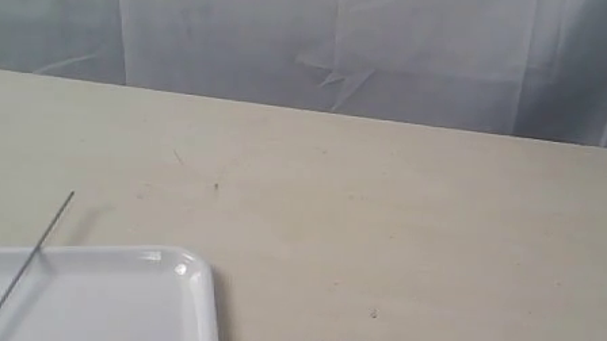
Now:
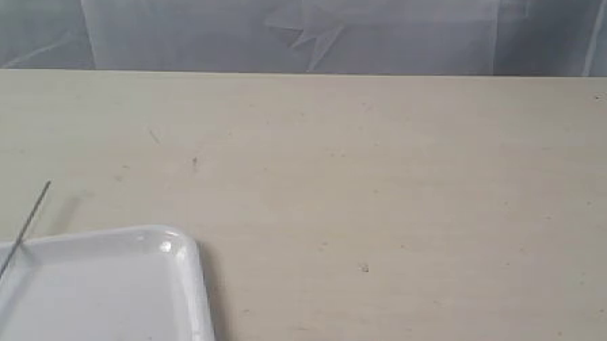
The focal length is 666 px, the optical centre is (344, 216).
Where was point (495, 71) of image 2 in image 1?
[515, 130]
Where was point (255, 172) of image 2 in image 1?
[274, 205]
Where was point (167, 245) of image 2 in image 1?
[182, 268]
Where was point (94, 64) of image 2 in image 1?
[125, 79]
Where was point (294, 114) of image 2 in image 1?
[317, 151]
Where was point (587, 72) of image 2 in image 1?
[605, 142]
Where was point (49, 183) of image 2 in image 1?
[72, 193]
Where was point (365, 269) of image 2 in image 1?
[374, 315]
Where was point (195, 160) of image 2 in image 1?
[217, 186]
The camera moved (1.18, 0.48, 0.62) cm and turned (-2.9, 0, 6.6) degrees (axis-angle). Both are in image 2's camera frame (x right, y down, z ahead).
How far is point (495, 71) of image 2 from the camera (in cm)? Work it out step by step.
In image 1: (515, 130)
Lens distortion: small
Corrected for the turn = (515, 130) rotated by (2.9, 0, -6.6) degrees = (503, 76)
Shift in x = 503 - 495 = 8 px, too small to triangulate
Depth by eye: about 79.0 cm
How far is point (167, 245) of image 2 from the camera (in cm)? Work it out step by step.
In image 1: (182, 268)
Lens distortion: small
Corrected for the turn = (182, 268) rotated by (2.9, 0, -6.6) degrees = (188, 252)
Shift in x = 188 - 167 = 21 px
Pixels from centre = 188 - 344 = -156 px
Depth = (focal length * move right - pixels from centre * move ahead) / shift = (666 * 1.18 - (-156) * 0.62) / 21 = (785.88 - (-96.72)) / 21 = 882.6 / 21 = 42.0 cm
